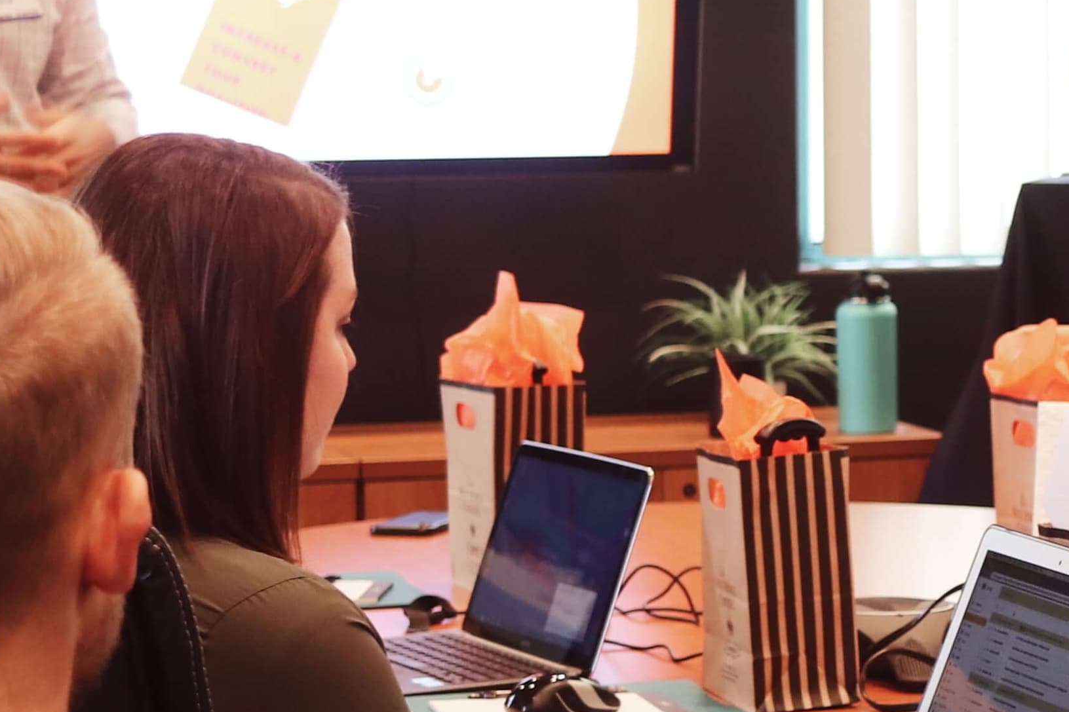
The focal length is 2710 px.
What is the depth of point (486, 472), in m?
3.16
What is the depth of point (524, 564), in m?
2.89
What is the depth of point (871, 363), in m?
5.21
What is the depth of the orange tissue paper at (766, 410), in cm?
268.2
